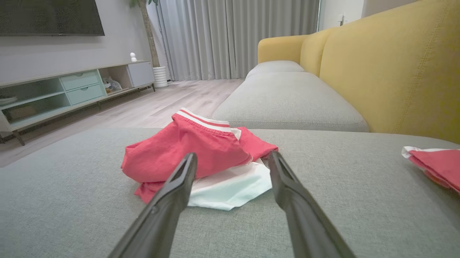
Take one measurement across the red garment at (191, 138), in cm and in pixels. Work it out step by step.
Actual span: about 10.4 cm
Opposite edges: (180, 109), (206, 176)
Span in pixels = sqrt((206 - 180)^2 + (176 - 109)^2) = 72 px
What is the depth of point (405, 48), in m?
0.448
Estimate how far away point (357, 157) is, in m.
0.304
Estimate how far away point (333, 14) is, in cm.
206.4
